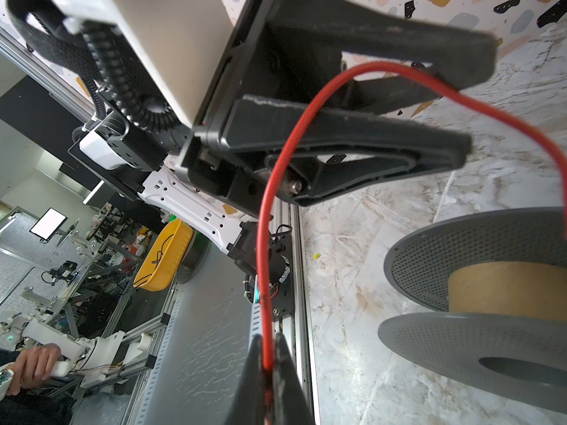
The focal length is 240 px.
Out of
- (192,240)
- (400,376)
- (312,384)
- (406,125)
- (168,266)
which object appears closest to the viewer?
(406,125)

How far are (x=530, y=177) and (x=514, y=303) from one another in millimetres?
270

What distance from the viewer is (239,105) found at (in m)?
0.096

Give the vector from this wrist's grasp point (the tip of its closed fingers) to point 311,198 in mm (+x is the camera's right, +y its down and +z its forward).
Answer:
(23, -57, 42)

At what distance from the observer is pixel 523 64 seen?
46.7 cm

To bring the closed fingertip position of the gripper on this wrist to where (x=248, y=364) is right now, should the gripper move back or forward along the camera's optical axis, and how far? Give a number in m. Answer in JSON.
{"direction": "back", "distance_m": 0.018}

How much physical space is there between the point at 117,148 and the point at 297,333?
389 millimetres

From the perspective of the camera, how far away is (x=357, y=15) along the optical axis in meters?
0.090

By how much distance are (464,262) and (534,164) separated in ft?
0.882

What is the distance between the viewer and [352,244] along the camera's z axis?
0.475 m

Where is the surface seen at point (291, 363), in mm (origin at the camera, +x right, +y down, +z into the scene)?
(2, 46, 79)

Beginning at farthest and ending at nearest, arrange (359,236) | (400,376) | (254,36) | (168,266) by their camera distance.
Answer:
(168,266) → (359,236) → (400,376) → (254,36)

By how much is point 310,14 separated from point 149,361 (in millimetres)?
840

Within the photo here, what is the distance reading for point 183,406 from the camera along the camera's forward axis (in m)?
0.508

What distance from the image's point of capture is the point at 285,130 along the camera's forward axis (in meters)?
0.089

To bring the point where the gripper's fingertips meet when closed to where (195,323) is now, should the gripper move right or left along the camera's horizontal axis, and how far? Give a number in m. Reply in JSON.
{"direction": "left", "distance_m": 0.239}

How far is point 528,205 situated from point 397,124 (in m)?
0.382

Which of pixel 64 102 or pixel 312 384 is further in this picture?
pixel 64 102

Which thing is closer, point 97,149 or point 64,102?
point 97,149

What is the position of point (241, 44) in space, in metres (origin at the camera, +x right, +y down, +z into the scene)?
(-0.019, -0.071, 0.107)

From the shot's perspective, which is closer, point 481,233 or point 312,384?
point 481,233

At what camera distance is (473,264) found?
207mm

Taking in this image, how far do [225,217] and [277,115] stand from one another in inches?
15.39

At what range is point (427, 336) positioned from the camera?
7.27 inches

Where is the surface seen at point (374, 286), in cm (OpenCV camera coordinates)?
(14.6, 11.2, 39.9)

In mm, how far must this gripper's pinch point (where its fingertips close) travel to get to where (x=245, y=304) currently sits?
507

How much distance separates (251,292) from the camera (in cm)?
57.8
